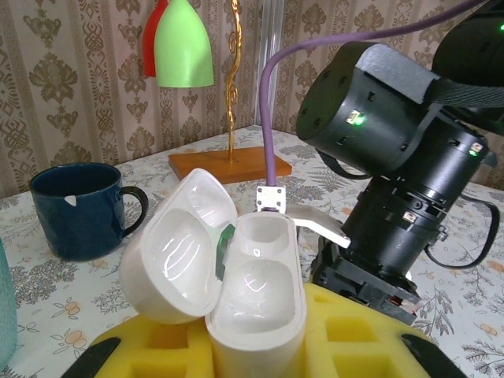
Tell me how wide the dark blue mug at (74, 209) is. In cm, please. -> ~10.7 cm.
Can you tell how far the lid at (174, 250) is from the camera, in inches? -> ~2.5 in.
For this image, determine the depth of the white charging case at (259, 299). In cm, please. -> ~6.6 cm.
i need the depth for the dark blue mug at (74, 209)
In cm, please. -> ~30.6 cm.
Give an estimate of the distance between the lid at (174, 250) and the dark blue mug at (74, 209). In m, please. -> ~0.292 m.
